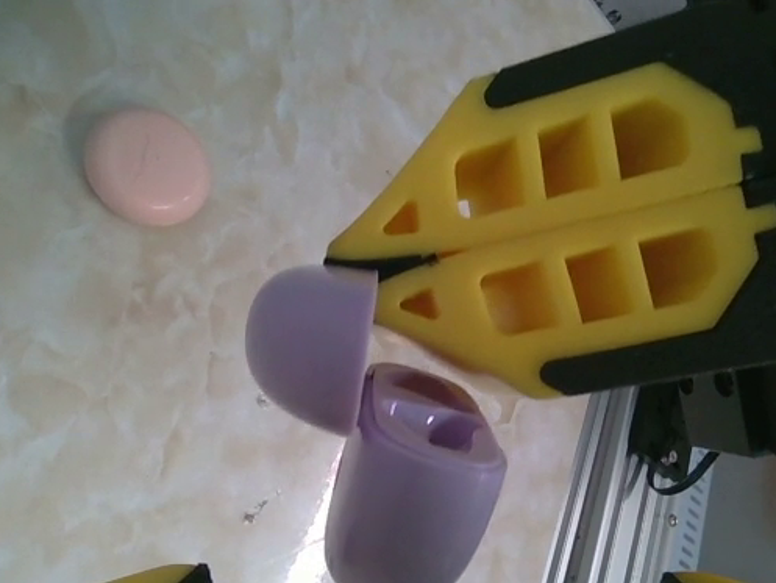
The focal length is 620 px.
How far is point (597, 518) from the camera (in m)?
0.430
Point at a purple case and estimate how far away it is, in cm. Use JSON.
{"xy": [412, 502], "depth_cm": 7.8}
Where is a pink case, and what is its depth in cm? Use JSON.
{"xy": [147, 166], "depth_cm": 24.9}
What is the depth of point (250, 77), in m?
0.306
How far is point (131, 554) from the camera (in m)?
0.246
